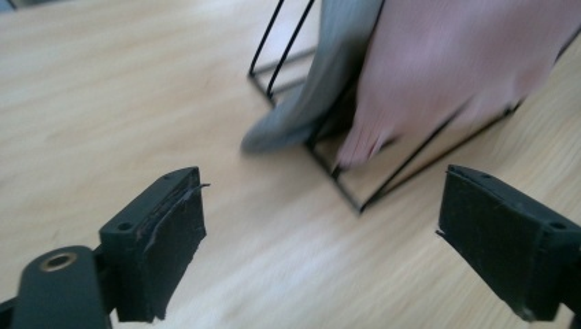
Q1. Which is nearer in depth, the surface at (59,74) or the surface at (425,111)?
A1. the surface at (425,111)

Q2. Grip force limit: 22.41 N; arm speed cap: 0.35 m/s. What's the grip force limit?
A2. The grip force limit is 22.41 N.

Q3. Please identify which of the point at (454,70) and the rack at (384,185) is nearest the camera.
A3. the point at (454,70)

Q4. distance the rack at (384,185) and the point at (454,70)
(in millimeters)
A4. ~107 mm

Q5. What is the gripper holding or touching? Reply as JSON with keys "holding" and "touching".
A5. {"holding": null, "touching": null}

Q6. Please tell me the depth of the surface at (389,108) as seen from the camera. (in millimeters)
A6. ~154 mm

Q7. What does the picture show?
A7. A blurry view past two dark gripper jaws shows a black wire frame with grey and pink cloth-like items in it, on a pale wood-look surface.

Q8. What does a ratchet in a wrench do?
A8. It lets the handle swing back freely while turning the fastener in only one direction.

